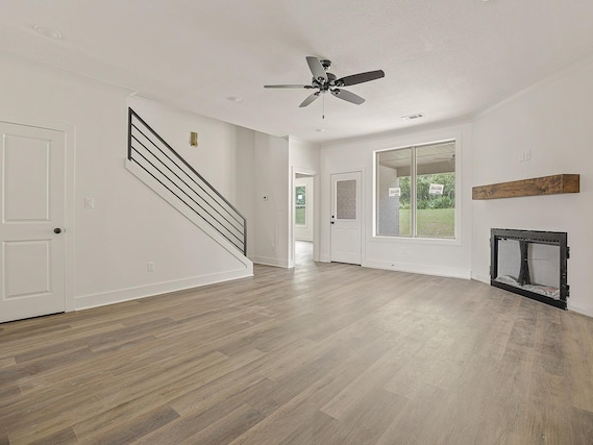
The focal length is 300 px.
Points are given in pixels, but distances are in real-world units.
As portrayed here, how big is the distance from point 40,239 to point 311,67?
12.1 feet

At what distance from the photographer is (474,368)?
2.25 metres

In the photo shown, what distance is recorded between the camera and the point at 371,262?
677 cm

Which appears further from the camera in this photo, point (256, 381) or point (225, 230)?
point (225, 230)

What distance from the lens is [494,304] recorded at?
3.87 m

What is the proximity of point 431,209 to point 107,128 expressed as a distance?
18.8ft

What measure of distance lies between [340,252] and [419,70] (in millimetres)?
4558

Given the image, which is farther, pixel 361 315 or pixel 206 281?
pixel 206 281

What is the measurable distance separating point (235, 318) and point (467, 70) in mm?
4067

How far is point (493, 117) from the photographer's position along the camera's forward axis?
4.83 metres

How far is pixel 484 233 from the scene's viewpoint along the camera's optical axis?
506 cm

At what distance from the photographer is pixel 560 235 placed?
146 inches

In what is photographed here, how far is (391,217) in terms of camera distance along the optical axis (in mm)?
6640

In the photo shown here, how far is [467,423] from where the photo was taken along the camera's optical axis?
164 centimetres

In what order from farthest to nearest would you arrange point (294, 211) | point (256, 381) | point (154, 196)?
point (294, 211) > point (154, 196) > point (256, 381)

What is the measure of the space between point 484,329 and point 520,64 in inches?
121

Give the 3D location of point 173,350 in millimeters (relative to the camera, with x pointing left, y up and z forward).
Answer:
(1067, -1117, 2652)

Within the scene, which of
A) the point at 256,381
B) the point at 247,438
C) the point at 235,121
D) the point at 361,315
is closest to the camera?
the point at 247,438

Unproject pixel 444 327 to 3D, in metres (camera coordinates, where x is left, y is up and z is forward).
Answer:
(-1.55, -1.10, 3.08)

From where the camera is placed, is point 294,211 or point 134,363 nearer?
point 134,363

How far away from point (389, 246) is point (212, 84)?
466 cm

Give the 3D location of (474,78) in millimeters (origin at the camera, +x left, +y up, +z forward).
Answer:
(-2315, 1864, 3823)

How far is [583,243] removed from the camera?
347 cm
